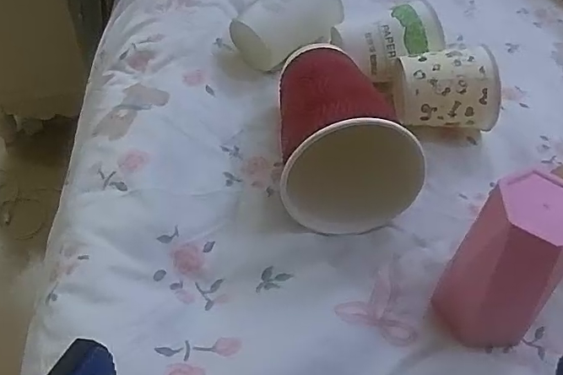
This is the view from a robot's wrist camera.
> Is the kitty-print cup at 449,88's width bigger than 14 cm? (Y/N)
N.
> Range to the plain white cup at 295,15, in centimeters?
41.0
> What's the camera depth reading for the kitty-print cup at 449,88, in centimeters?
37.0
